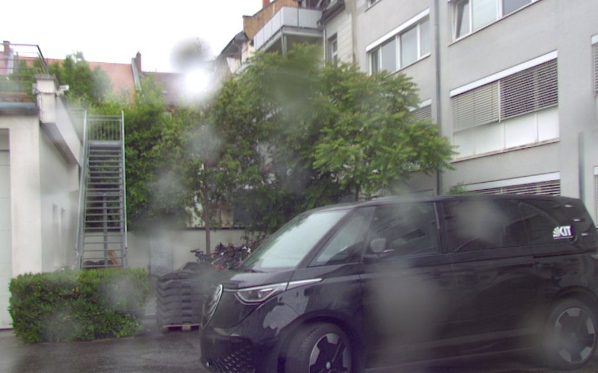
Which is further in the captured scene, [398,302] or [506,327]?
[506,327]

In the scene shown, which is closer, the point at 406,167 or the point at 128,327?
the point at 128,327

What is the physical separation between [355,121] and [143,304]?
33.0 ft

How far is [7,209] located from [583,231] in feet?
31.1

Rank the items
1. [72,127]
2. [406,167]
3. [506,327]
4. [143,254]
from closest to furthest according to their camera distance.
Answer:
[506,327], [72,127], [406,167], [143,254]

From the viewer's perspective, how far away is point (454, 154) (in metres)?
16.5

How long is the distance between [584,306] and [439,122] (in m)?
14.1

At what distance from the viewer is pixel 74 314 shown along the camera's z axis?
8.39 meters

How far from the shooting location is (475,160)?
18563mm

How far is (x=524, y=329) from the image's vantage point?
598 cm

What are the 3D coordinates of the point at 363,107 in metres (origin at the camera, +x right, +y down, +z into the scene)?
(1.90, -2.28, 17.94)

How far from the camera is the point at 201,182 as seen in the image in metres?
17.7

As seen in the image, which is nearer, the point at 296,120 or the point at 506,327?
the point at 506,327

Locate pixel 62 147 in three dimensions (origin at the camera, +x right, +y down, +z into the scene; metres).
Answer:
(-5.41, -0.87, 12.98)

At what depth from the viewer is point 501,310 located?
594 cm

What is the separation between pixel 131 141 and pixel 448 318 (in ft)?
58.8

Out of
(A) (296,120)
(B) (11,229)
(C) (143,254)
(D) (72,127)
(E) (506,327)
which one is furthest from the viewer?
(C) (143,254)

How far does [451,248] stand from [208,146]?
13.1m

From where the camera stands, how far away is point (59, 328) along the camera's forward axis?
8.21 meters

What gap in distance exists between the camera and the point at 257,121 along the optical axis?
18.4 m

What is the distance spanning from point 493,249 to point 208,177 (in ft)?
40.5

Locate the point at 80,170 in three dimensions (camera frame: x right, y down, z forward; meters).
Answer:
(-6.56, -0.48, 16.98)

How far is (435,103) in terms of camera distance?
20.4 metres
